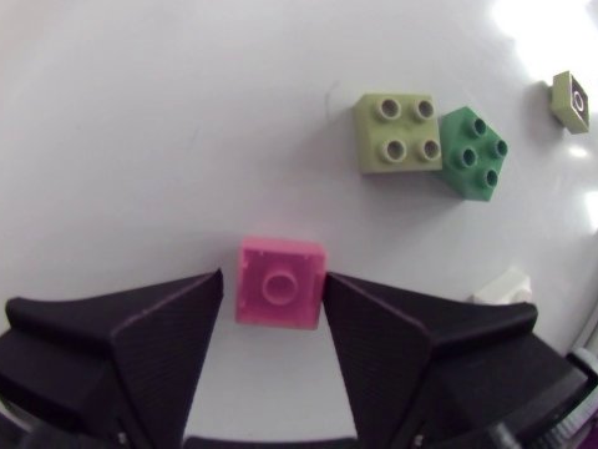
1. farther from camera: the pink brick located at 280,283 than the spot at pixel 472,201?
No.
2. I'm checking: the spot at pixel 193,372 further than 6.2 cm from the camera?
Yes.
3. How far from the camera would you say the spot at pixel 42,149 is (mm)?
107 mm.
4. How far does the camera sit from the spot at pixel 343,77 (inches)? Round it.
5 in.
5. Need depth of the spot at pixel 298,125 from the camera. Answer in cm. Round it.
12 cm.
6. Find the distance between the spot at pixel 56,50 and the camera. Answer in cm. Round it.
10 cm.
